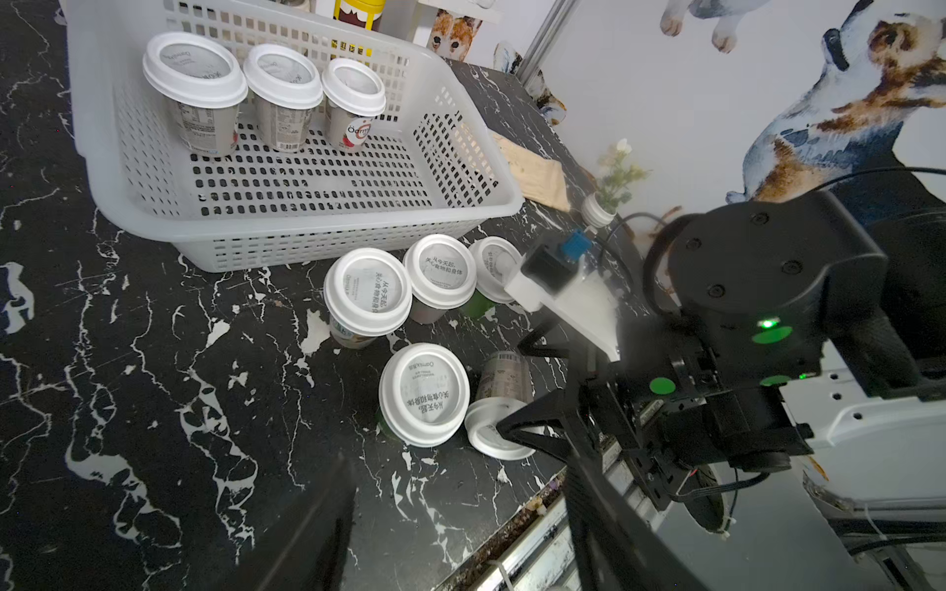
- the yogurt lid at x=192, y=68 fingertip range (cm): 38
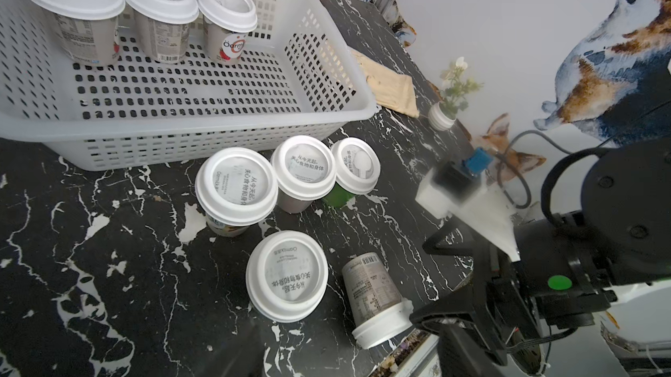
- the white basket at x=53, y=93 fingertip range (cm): 35
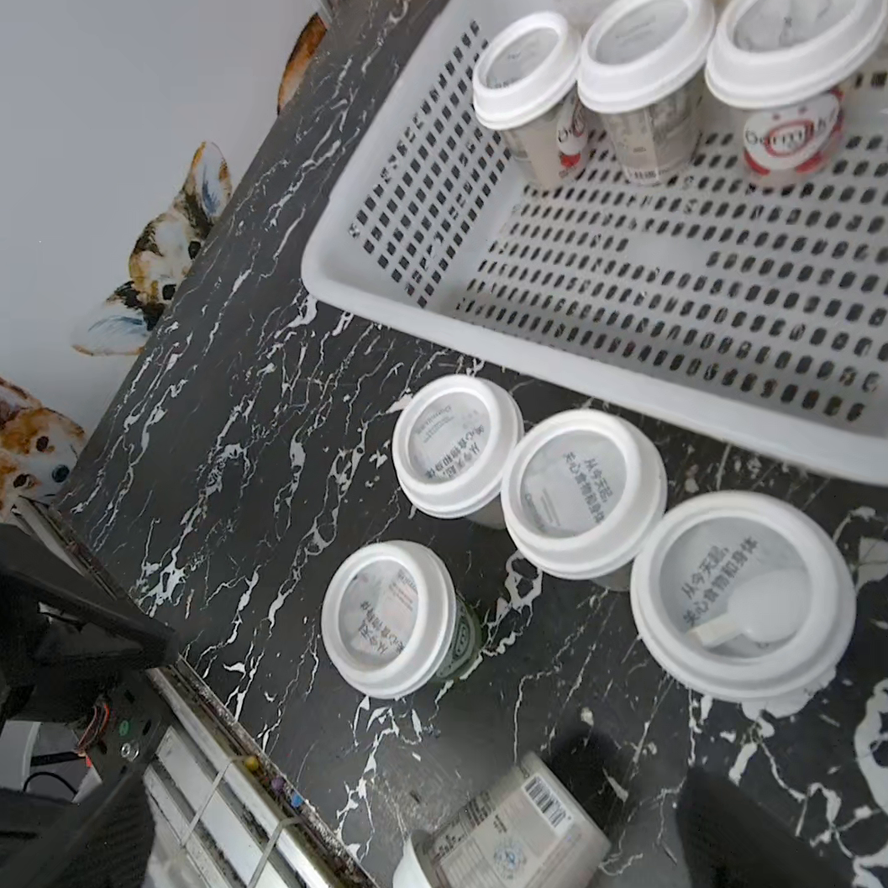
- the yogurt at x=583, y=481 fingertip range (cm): 17
